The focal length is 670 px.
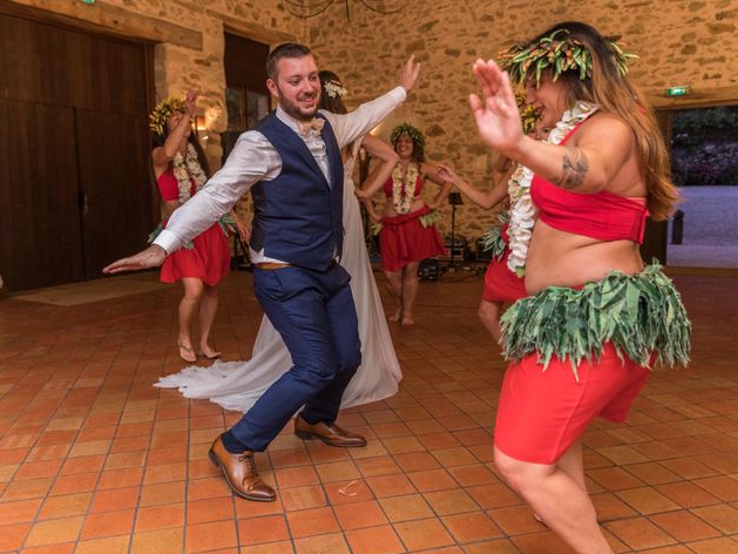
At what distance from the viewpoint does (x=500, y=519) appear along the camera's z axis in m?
2.44

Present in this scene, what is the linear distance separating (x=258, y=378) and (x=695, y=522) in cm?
227

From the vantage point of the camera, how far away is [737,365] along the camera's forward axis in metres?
4.57

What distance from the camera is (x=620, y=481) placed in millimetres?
2763

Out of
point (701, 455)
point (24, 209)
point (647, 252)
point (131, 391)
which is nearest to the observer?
point (701, 455)

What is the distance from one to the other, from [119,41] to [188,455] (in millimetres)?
7379

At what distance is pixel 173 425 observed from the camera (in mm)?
3456

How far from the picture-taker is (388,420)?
353 centimetres

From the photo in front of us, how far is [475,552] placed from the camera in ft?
7.32

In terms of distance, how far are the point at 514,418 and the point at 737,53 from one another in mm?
8911

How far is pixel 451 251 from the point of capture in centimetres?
1018

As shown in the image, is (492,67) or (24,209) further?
(24,209)

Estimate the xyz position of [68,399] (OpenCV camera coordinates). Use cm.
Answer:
(-175, 72, 388)

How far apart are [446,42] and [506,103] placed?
33.4 ft

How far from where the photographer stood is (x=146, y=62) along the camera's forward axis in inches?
361

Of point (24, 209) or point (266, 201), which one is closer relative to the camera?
point (266, 201)

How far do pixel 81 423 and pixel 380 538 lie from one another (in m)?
1.96

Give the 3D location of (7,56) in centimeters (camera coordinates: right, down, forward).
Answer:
(-407, -248, 749)

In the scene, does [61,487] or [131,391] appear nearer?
[61,487]

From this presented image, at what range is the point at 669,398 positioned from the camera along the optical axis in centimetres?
385

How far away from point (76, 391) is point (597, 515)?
3.06 meters

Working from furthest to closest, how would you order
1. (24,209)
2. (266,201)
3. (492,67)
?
(24,209)
(266,201)
(492,67)

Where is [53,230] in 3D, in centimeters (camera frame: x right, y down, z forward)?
(-388, -57, 817)
